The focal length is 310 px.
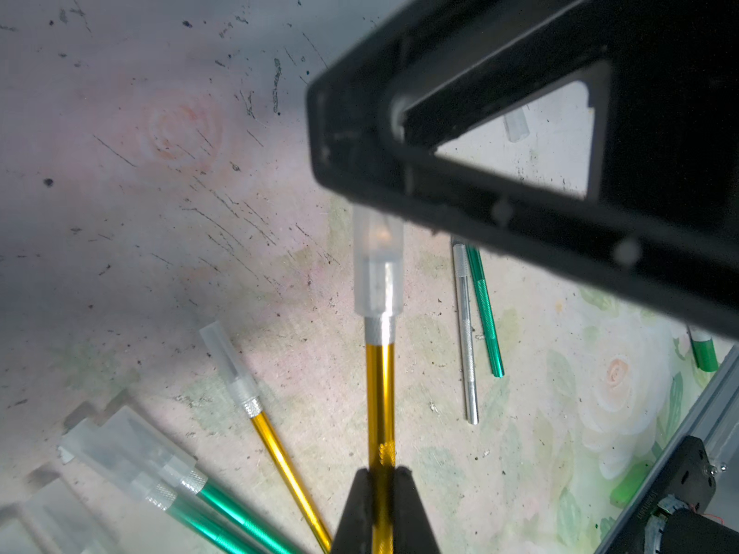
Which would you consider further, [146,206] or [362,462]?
[362,462]

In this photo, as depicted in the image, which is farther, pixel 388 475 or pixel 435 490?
pixel 435 490

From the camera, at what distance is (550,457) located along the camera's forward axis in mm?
233

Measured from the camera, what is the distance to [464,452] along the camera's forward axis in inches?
8.04

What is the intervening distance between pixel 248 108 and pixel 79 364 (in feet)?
0.437

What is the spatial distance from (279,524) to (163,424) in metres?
0.077

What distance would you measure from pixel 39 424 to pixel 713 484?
0.548 meters

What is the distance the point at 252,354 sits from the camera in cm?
16.0

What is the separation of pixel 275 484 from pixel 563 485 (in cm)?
22.8

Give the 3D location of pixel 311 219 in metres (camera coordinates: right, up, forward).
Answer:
(-0.031, 0.029, 0.174)

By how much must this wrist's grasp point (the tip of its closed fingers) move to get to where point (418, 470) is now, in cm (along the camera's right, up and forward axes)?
(2.7, -6.0, 9.8)

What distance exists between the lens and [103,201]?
14.2 cm

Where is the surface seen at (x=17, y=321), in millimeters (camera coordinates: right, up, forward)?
(-140, -16, 130)

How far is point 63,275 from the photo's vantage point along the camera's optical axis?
136mm

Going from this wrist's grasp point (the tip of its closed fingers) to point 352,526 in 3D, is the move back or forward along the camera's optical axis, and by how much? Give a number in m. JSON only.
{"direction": "back", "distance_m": 0.025}

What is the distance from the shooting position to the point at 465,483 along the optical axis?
0.203 m

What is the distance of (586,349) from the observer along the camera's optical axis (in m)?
0.253

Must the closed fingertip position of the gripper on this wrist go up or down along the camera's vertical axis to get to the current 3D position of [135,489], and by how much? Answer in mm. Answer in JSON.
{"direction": "down", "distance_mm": 33}

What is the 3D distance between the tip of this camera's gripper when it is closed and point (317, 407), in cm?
8.5

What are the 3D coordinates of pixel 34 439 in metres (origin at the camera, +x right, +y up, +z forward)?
(-0.136, -0.062, 0.129)

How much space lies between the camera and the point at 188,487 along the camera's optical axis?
0.144 metres

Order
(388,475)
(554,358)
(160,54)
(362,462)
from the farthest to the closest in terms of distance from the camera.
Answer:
(554,358) → (362,462) → (160,54) → (388,475)

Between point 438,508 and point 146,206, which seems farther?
point 438,508

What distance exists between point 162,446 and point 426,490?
151 mm

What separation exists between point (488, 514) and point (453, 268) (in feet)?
0.541

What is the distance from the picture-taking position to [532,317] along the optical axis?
23.1 centimetres

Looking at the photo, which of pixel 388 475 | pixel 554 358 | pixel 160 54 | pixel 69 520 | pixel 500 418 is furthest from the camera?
pixel 554 358
